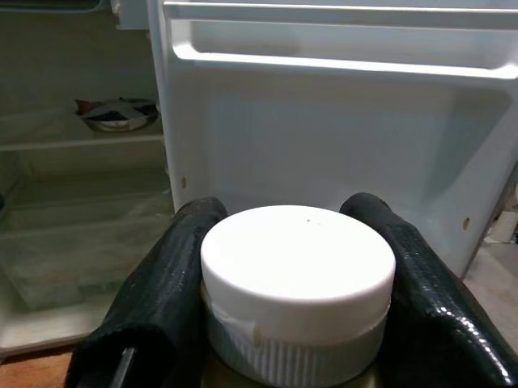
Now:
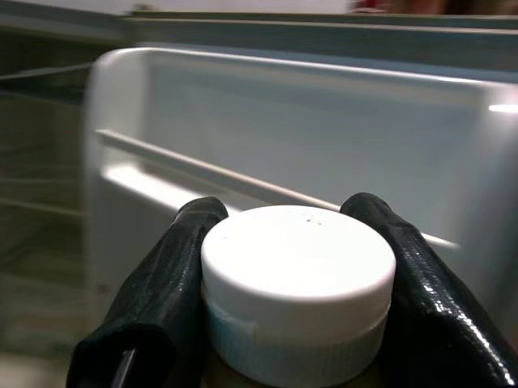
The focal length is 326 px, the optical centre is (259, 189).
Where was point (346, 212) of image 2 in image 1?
on the gripper
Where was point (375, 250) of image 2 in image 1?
on the gripper
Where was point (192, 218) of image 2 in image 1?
on the gripper
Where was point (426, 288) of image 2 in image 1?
on the gripper
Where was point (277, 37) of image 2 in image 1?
out of view
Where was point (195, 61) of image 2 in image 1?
out of view
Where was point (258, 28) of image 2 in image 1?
out of view
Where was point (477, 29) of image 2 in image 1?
out of view
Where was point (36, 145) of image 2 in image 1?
out of view
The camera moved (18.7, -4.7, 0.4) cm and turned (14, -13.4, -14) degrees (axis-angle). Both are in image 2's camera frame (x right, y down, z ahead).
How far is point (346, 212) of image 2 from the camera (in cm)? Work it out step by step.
Same point in image 1: it moves with the camera, so can't triangulate
Depth by eye ≈ 9.6 cm
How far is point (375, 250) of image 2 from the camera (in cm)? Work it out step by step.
Same point in image 1: it moves with the camera, so can't triangulate
Depth by eye ≈ 6.4 cm
